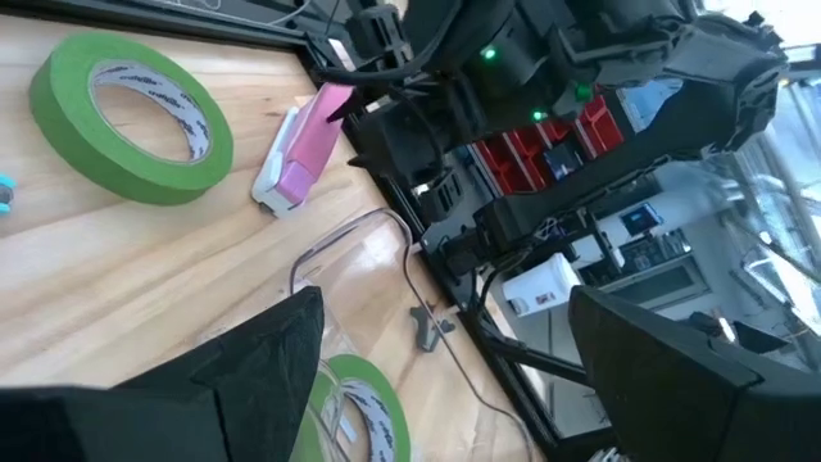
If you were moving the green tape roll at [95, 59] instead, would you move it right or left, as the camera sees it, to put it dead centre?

right

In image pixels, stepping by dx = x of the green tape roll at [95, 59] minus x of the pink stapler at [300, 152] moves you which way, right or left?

left

